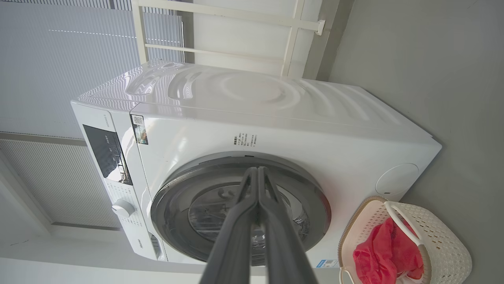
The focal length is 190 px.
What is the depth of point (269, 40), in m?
1.142
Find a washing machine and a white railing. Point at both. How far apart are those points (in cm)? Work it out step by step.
Washing machine: pixel (184, 122), depth ≈ 38.4 cm
White railing: pixel (293, 22), depth ≈ 105.1 cm
Offset in the image plane ≈ 76.4 cm
Depth offset = 105.1 - 38.4 = 66.7 cm
Total distance = √(offset in the image plane² + depth offset²) = √(76.4² + 66.7²) = 101.4 cm
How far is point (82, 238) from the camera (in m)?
2.025
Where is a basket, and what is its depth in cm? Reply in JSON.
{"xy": [445, 253], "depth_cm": 32.8}
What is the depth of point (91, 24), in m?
1.120
